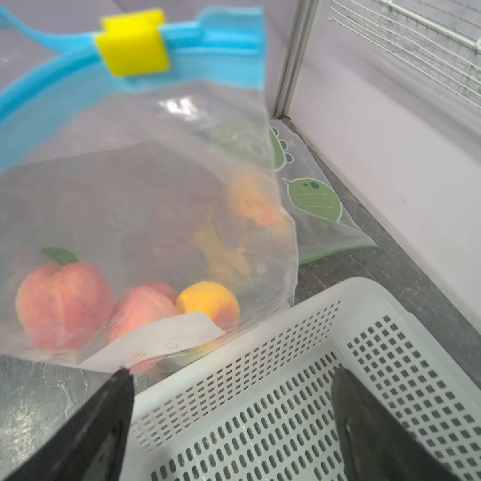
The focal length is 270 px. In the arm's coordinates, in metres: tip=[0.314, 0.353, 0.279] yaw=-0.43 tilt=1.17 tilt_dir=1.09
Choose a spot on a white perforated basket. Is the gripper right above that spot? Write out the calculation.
White perforated basket: at (259, 332)
Spot straight below the gripper: (201, 447)
Offset right in the image: about 0.049 m
Offset up in the image: about 0.083 m
Image right, in the arm's axes = (cos(yaw), sin(yaw)) = (cos(-0.43), sin(-0.43)) = (0.909, -0.417)
Image up, in the arm's axes = (-sin(yaw), cos(yaw)) = (0.417, 0.909)
Move = offset right * image right + offset up * image up = 0.049 * (0.909, -0.417) + 0.083 * (0.417, 0.909) = (0.079, 0.055) m
Goal = tip + move = (0.314, 0.353) + (0.079, 0.055) = (0.393, 0.408) m
Length of the move = sqrt(0.079^2 + 0.055^2) = 0.096 m
Lined up (within 0.02 m)? 0.096 >= 0.02, so no
